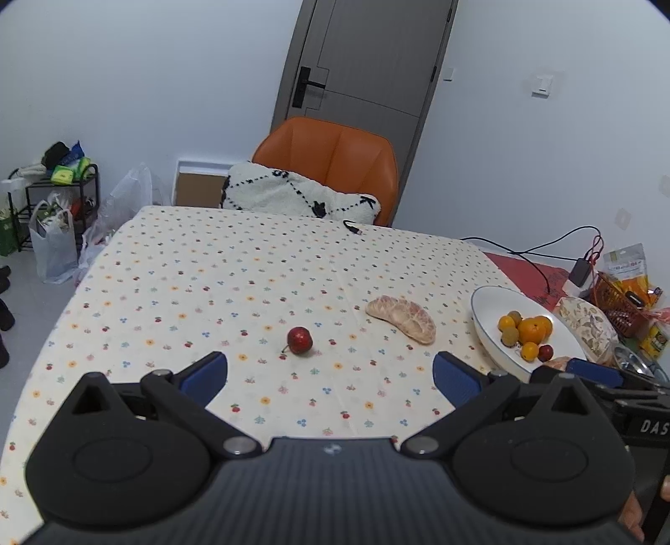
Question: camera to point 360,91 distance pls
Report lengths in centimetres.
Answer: around 153.3 centimetres

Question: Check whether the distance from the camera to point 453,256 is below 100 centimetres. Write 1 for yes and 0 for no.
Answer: 1

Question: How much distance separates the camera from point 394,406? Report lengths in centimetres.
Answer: around 26.2 centimetres

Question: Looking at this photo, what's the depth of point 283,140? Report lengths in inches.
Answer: around 37.2 inches

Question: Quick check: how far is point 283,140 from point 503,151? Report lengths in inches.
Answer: around 37.0 inches

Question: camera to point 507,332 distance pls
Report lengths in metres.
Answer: around 0.371 metres

